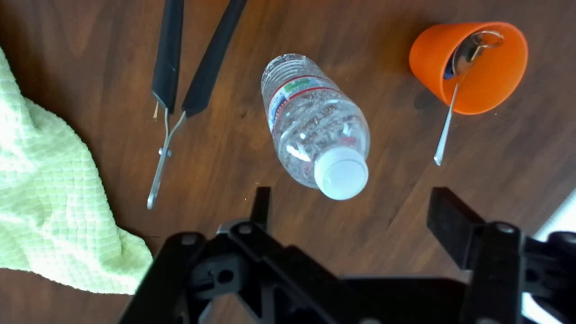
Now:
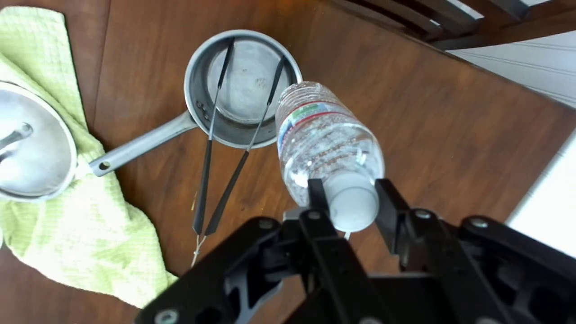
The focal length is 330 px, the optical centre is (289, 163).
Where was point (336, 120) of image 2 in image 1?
moved
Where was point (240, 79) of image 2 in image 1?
out of view
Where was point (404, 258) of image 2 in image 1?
on the gripper
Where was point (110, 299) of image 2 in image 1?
[26, 277]
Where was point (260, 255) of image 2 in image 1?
on the gripper
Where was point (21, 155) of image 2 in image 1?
out of view
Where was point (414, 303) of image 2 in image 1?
on the gripper
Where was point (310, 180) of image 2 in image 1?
moved
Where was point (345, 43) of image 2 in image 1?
out of view
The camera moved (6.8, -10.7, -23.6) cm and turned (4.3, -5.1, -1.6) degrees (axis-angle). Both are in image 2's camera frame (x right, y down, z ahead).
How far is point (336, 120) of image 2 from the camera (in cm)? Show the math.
In image 1: it moved, so can't triangulate
Depth by eye: about 19.2 cm
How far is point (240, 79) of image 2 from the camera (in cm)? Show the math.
In image 1: out of view, so can't triangulate
Depth by eye: about 49.5 cm
